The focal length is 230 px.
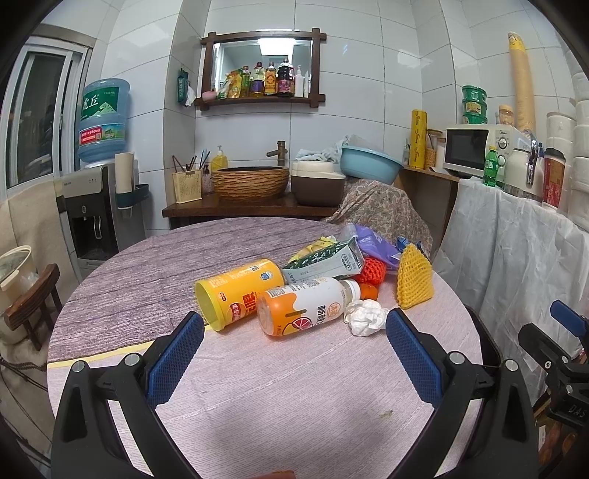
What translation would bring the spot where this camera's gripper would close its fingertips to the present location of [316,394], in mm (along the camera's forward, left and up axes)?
(66, -22, -116)

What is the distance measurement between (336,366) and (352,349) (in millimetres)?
34

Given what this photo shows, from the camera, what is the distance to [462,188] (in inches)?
27.39

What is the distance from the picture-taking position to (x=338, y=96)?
3.660 ft

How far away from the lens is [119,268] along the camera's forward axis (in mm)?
382

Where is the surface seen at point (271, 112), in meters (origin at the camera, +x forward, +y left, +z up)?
(1.144, 0.140, 0.777)

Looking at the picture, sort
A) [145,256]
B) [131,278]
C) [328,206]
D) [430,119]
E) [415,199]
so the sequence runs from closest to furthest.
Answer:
[131,278], [145,256], [328,206], [430,119], [415,199]

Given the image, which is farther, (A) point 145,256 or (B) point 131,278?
(A) point 145,256

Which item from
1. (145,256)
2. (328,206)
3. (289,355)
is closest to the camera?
(289,355)

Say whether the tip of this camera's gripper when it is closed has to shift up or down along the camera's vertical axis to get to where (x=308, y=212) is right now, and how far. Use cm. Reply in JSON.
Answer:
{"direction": "up", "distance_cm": 17.5}

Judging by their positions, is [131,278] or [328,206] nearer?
[131,278]

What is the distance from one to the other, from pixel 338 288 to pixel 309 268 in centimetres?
6.1

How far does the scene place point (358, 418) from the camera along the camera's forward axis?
167 millimetres

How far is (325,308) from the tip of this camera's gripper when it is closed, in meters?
0.147

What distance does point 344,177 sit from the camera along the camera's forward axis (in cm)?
88.5

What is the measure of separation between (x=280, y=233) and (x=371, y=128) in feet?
3.426

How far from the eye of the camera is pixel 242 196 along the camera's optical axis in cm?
93.4

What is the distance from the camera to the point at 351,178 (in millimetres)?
1056

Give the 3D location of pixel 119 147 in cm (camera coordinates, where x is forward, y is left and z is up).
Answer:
(71.8, 79.4, 44.6)

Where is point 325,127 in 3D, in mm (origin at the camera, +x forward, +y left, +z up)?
(1195, -181, 699)

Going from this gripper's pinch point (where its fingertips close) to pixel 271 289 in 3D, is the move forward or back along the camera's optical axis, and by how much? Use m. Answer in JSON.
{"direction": "forward", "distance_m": 0.135}

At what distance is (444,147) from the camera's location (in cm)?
90.5

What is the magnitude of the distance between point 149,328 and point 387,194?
3.131 ft

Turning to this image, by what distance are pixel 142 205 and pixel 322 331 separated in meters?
1.064

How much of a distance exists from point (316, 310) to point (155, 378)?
0.714 feet

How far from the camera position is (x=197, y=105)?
1.064 meters

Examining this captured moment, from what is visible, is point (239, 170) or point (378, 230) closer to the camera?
point (378, 230)
